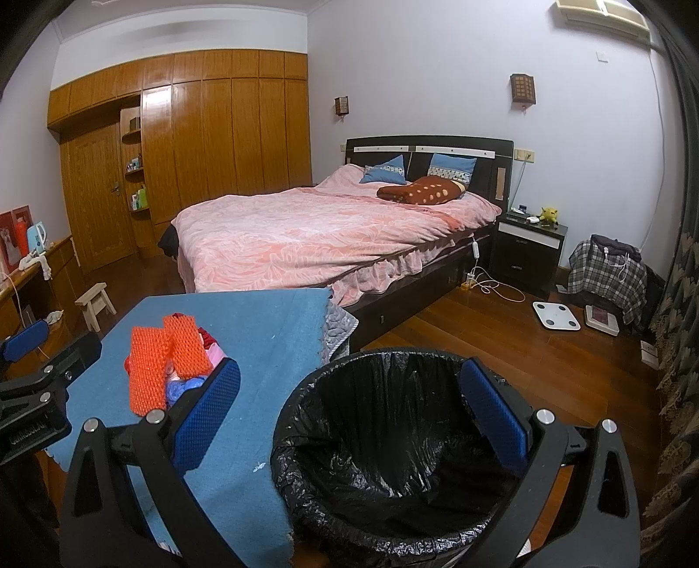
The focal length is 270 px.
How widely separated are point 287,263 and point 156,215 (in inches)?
104.59

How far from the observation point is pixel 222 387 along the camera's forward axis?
0.310 ft

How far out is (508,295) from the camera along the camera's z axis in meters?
1.54

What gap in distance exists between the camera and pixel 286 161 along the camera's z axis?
329.5 centimetres

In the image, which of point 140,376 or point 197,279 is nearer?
point 140,376

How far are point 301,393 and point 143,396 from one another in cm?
25.4

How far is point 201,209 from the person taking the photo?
1622 millimetres

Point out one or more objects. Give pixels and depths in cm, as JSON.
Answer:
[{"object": "black plastic liner", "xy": [393, 446], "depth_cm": 38.7}]

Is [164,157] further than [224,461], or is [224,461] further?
[164,157]

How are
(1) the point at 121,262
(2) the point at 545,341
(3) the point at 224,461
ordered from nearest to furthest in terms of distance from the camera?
(3) the point at 224,461
(2) the point at 545,341
(1) the point at 121,262

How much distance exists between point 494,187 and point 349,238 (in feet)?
4.73

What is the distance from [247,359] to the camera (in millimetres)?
442

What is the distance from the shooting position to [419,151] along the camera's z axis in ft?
7.11

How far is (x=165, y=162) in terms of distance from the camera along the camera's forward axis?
2.26 meters

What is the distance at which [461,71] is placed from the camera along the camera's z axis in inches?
61.32

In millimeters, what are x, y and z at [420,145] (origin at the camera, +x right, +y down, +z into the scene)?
(638, -1296, 2151)

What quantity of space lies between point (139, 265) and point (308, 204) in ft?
7.51

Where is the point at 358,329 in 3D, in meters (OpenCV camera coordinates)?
(0.032, 0.178, 1.116)
